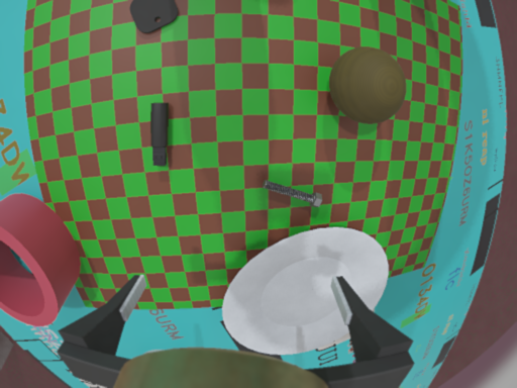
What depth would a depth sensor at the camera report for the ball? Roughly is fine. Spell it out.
twelve centimetres
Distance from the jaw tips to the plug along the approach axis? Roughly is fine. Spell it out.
six centimetres
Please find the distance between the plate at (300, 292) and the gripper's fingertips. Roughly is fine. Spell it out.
thirteen centimetres
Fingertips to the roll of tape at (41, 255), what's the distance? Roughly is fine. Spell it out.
thirteen centimetres
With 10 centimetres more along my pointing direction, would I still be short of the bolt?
no
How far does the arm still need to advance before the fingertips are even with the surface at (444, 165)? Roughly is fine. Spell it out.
eleven centimetres
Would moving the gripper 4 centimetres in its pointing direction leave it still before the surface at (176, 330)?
yes
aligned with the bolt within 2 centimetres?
no
